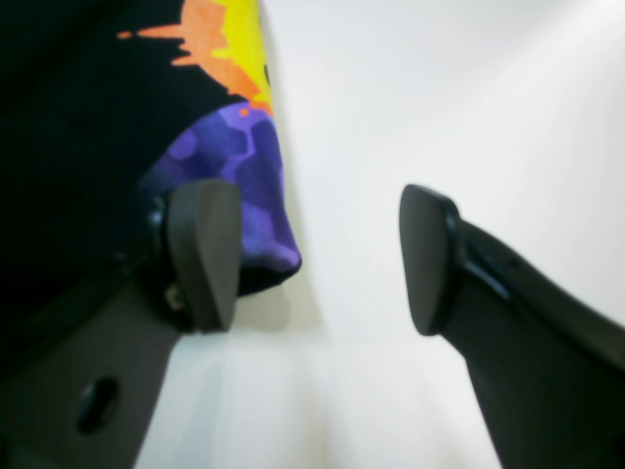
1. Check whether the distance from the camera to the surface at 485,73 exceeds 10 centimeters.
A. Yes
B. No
A
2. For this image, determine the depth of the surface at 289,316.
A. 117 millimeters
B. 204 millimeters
B
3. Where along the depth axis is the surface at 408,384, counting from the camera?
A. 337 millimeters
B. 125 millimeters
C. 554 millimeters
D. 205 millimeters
D
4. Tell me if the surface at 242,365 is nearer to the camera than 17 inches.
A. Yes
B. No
A
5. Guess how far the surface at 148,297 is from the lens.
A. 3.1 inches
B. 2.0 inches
A
